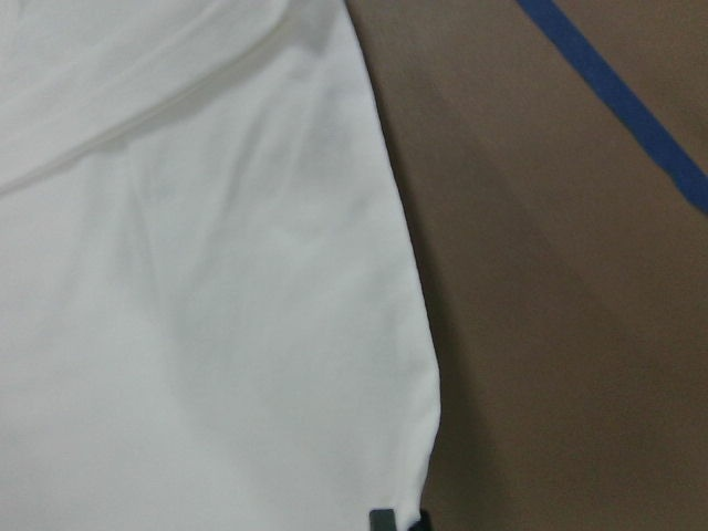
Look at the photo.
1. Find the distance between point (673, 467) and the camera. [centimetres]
18.7 cm
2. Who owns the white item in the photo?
Can't tell from the photo.
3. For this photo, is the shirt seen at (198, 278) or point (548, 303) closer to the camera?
point (548, 303)
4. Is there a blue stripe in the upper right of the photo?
Yes, there is.
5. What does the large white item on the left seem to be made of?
It seems to be made of soft woven or knitted fabric.
